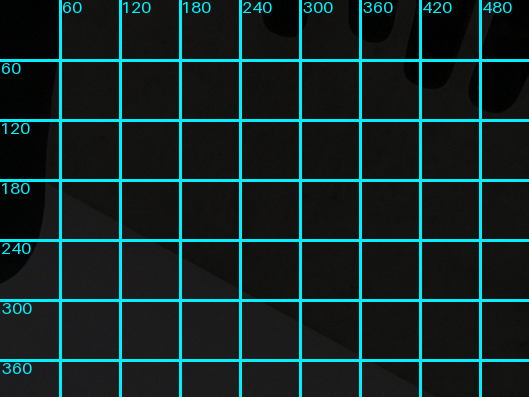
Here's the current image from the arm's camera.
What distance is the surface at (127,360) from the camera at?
Measured from the camera, the surface at (127,360) is 47.8 cm away.
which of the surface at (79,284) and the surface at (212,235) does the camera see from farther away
Given the surface at (79,284) and the surface at (212,235), the farther one from the lens is the surface at (212,235).
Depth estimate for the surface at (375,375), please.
The distance between the camera and the surface at (375,375) comes out to 66.8 cm.
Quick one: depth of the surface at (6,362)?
Measured from the camera, the surface at (6,362) is 41.1 cm away.
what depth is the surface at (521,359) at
Seen from the camera, the surface at (521,359) lies at a depth of 64.8 cm.
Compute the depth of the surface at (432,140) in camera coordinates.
Relative to the camera, the surface at (432,140) sits at a depth of 66.4 cm.
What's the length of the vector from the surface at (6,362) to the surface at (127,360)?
The segment joining the surface at (6,362) and the surface at (127,360) has a length of 10.1 cm.
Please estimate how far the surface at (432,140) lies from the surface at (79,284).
A string stretched from the surface at (432,140) to the surface at (79,284) would measure 43.2 cm.
